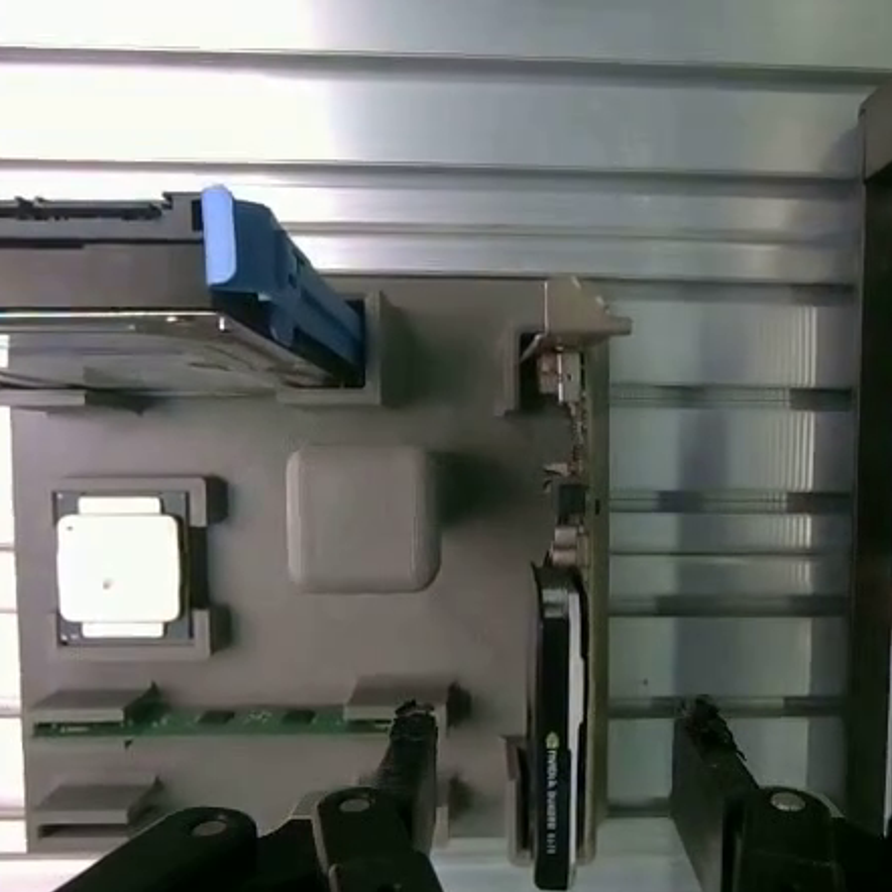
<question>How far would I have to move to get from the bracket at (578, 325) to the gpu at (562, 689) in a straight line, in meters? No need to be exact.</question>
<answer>Somewhere around 0.10 meters.</answer>
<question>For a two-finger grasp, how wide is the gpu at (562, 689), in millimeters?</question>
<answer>About 15 millimeters.</answer>
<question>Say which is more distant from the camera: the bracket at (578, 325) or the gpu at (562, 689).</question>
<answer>The farther one is the gpu.</answer>
